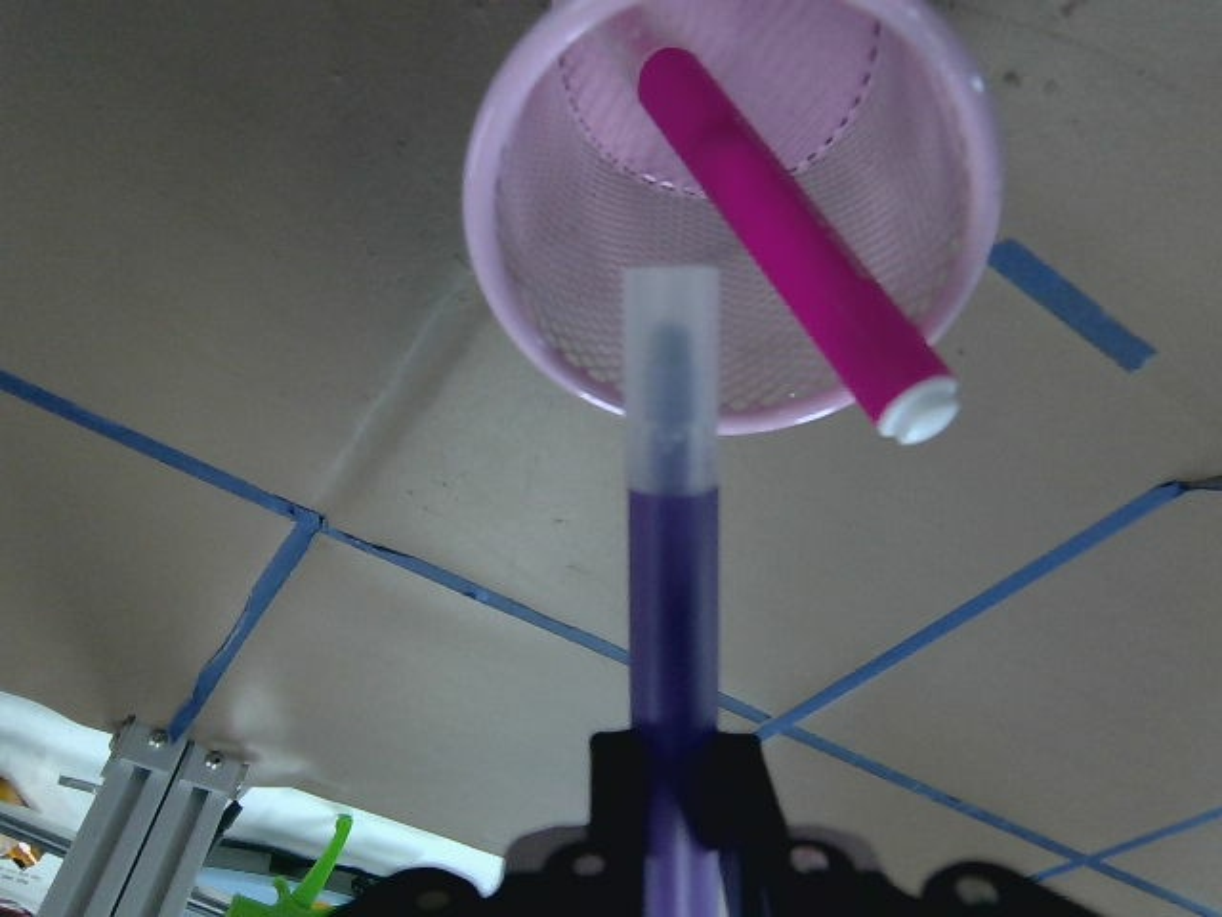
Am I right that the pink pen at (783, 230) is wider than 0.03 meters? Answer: No.
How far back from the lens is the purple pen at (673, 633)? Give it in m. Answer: I'd say 0.144 meters.
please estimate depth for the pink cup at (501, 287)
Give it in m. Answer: I'd estimate 0.163 meters.
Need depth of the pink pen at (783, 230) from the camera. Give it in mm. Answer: Roughly 165 millimeters.
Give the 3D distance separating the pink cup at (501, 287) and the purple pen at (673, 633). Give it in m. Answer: Best guess: 0.070 meters.
